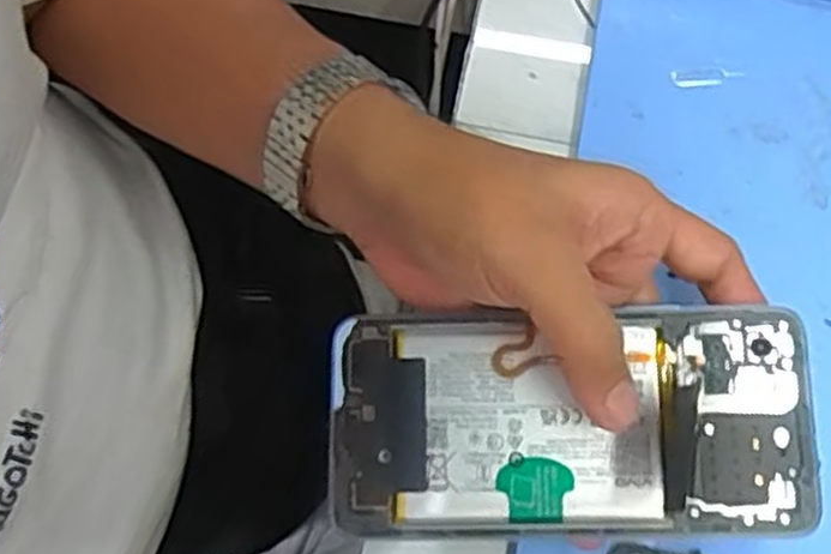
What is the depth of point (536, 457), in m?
0.297
